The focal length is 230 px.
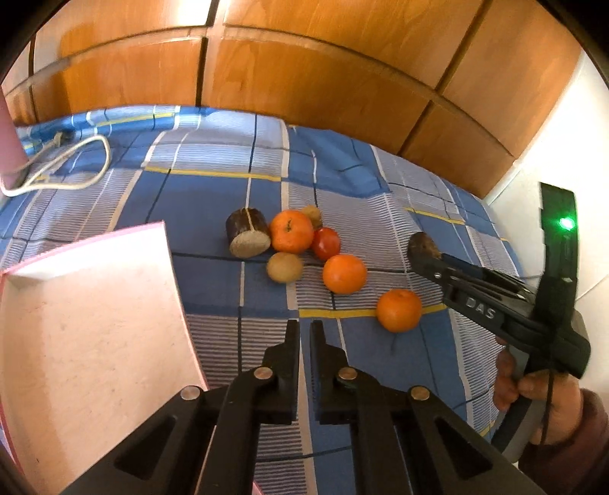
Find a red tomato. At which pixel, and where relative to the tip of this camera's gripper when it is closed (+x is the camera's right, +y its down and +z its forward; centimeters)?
(326, 242), offset (2.0, -5.4, 6.8)

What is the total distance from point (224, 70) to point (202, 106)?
7.1 cm

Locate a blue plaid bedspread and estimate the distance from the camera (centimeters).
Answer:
(213,190), 22.1 centimeters

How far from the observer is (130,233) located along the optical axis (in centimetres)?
13.9

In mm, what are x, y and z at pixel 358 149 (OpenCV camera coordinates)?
(88, -181, 328)

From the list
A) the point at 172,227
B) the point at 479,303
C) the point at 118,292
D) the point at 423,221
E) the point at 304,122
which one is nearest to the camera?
the point at 479,303

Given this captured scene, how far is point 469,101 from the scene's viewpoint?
284 millimetres

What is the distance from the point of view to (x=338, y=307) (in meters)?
0.192

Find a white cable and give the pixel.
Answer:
(78, 186)

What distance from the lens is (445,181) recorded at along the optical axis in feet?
1.322

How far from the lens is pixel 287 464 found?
0.111 meters

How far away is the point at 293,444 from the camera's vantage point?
12.1cm

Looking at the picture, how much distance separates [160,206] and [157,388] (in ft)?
0.531

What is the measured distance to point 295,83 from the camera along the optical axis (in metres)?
0.276

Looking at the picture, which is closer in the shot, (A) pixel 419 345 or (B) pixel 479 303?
(B) pixel 479 303

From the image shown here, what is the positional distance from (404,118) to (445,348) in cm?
38.2

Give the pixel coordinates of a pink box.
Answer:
(83, 327)

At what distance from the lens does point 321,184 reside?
0.885 feet

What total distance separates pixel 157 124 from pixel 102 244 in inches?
10.01

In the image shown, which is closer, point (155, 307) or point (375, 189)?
point (155, 307)

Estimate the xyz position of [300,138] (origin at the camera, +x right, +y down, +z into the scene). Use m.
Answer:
(-0.003, -0.180, 0.298)

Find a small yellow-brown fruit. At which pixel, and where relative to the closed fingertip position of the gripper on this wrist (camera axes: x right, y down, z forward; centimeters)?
[284, 267], offset (-1.3, -3.3, 4.8)
